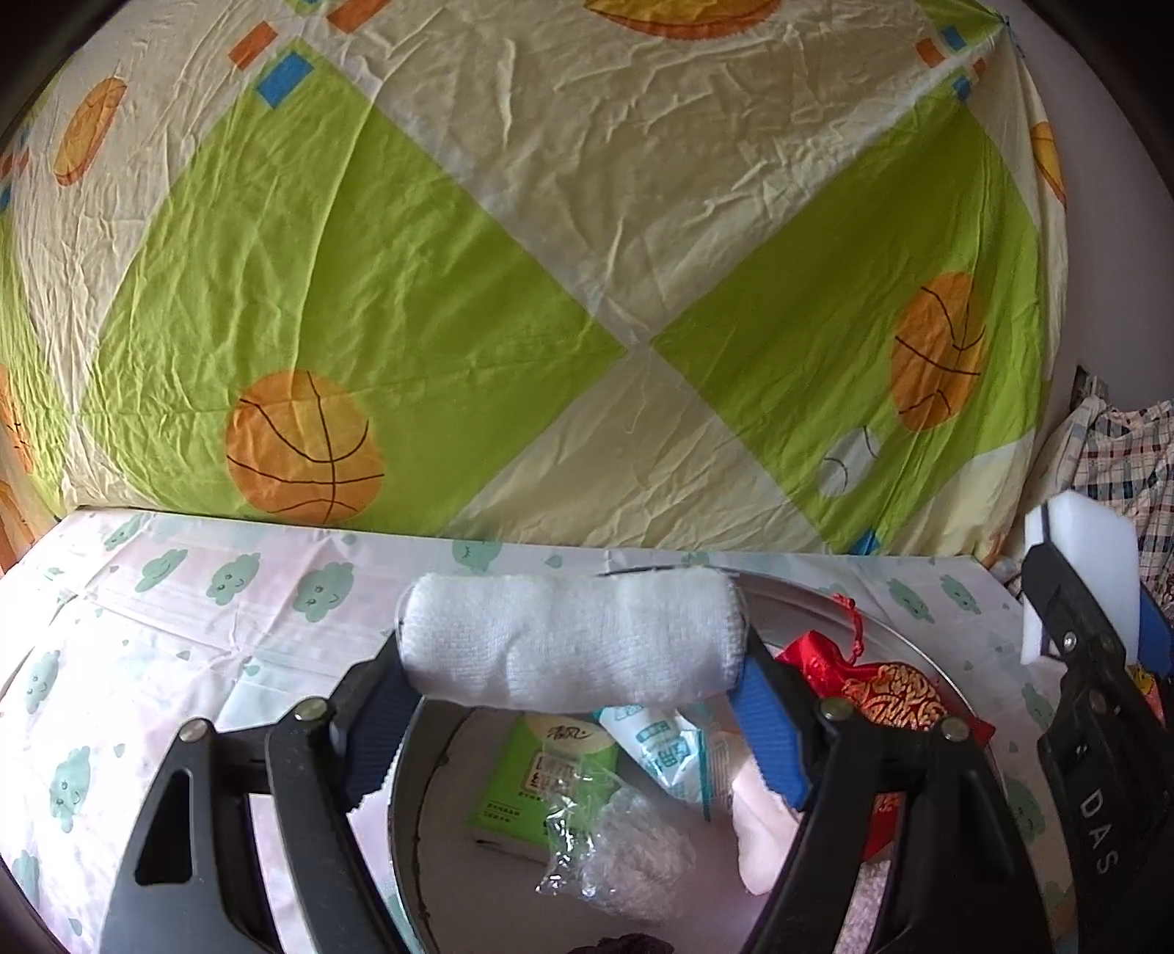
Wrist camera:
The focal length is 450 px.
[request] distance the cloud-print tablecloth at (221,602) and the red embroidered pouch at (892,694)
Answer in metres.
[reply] 0.420 m
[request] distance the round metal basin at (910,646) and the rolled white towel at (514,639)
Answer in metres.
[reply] 0.223 m
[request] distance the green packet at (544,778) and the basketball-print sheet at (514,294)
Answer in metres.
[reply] 0.259 m
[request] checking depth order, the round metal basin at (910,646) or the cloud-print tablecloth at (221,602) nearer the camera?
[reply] the round metal basin
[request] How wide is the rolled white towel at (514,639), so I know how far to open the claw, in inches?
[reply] 1.3 in
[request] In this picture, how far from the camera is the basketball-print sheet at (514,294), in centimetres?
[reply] 25.2 cm
